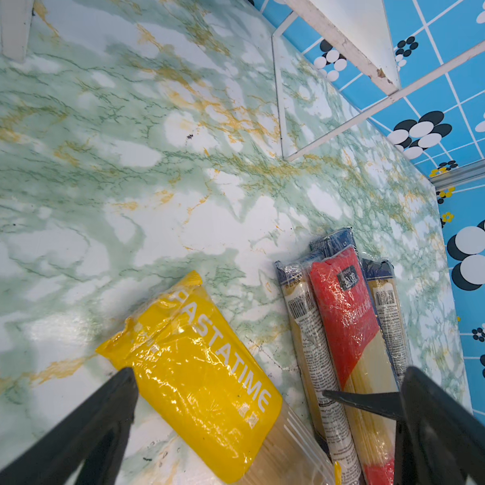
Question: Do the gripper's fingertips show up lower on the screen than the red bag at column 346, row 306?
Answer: yes

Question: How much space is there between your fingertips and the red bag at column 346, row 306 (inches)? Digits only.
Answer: 9.1

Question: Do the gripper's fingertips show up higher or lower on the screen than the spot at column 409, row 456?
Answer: higher

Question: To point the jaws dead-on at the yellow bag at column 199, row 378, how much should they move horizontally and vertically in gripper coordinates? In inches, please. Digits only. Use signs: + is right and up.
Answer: -2.1, -4.3

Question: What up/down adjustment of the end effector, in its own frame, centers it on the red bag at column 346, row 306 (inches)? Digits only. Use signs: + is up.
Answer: -4.9

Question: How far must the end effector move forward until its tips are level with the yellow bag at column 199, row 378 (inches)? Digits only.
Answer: 3.1

